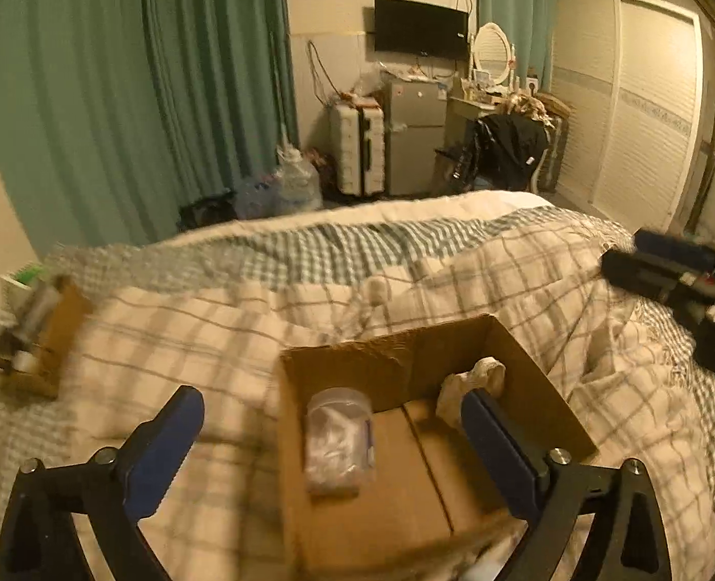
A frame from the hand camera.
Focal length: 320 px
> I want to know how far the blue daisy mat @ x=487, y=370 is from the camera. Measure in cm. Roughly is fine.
I don't see any blue daisy mat in this image.
